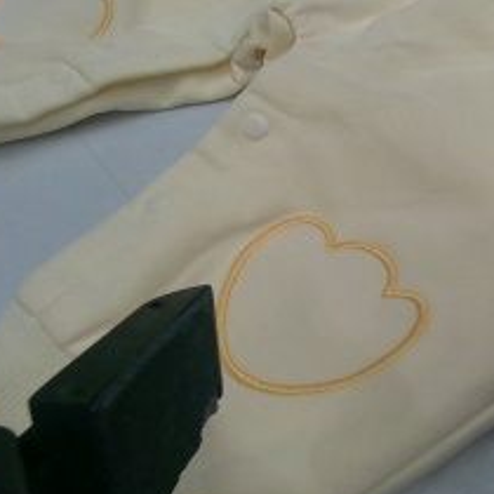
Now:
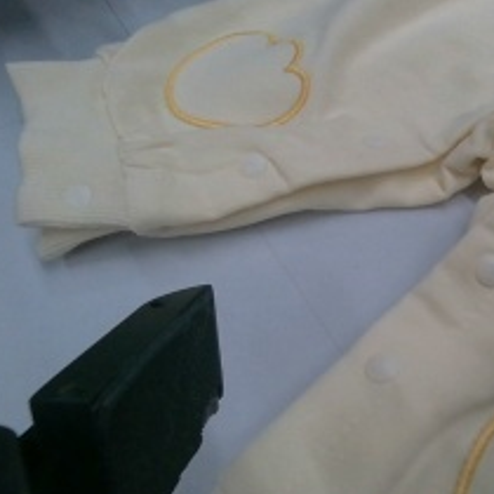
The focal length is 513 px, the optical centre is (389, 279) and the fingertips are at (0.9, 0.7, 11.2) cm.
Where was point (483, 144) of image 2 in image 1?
[258, 35]
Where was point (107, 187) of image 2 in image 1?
out of view
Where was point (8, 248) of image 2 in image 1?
out of view
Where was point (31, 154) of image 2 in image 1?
out of view
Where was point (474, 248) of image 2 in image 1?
[240, 110]
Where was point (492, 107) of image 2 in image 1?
[266, 5]
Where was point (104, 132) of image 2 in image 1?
out of view
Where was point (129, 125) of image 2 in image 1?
out of view
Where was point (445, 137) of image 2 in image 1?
[234, 38]
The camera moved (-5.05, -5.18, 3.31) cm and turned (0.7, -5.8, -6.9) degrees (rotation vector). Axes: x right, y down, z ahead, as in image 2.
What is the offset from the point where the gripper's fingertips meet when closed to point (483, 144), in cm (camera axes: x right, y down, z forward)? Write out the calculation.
Same point in image 1: (258, 35)
Lens distortion: small
With the camera's turn undone = (258, 35) rotated by (-0.7, 5.8, 6.9) degrees = (341, 36)
Shift in x = 341 - 483 = -142 px
Pixels from centre = 341 - 389 = -48 px
Depth = (focal length * move right - pixels from centre * move ahead) / shift = (513 * (-5.05) - (-48) * 3.31) / (-142) = (-2590.65 - (-158.88)) / (-142) = -2431.77 / (-142) = 17.1 cm
Right of the camera = (x - centre x) * depth / focal length = (483 - 389) * 17.1 / 513 = 3.1 cm
Down from the camera = (y - centre y) * depth / focal length = (144 - 279) * 17.1 / 513 = -4.5 cm
Offset = (right, down, depth) - fingertips = (3.1, -4.5, 17.1) - (0.9, 0.7, 11.2) = (2.2, -5.2, 5.9) cm
Between the fingers? no
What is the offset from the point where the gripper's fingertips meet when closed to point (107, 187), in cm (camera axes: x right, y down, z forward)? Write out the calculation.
Same point in image 1: out of view, so can't triangulate
Depth by eye: about 17.2 cm
Right of the camera = (x - centre x) * depth / focal length = (107 - 389) * 17.2 / 513 = -9.5 cm
Down from the camera = (y - centre y) * depth / focal length = (187 - 279) * 17.2 / 513 = -3.1 cm
Offset = (right, down, depth) - fingertips = (-9.5, -3.1, 17.2) - (0.9, 0.7, 11.2) = (-10.4, -3.8, 6.0) cm
Between the fingers? no
